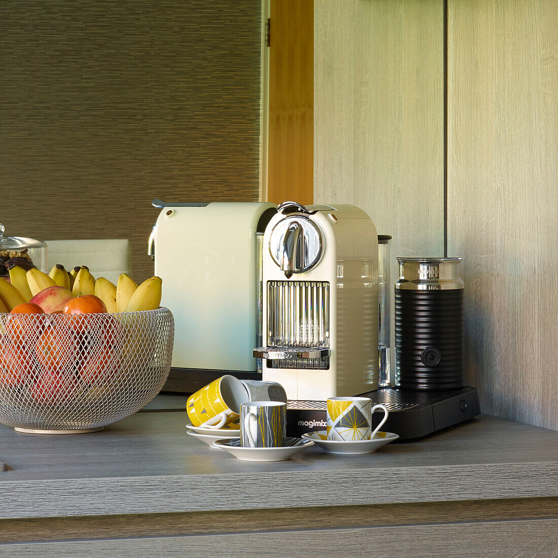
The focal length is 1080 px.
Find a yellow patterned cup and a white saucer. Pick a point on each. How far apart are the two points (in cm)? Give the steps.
Yellow patterned cup: at (351, 418), depth: about 137.0 cm
White saucer: at (263, 451), depth: about 131.1 cm
Difference in the image plane: about 11.6 cm
Depth difference = 137.0 - 131.1 = 5.9 cm
Distance = sqrt(difference in the image plane^2 + depth difference^2) = sqrt(11.6^2 + 5.9^2) = 13.0 cm
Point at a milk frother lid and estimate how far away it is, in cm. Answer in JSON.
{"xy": [429, 259], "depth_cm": 164.5}
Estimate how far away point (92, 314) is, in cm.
144.3
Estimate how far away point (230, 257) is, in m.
1.813
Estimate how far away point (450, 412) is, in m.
1.532
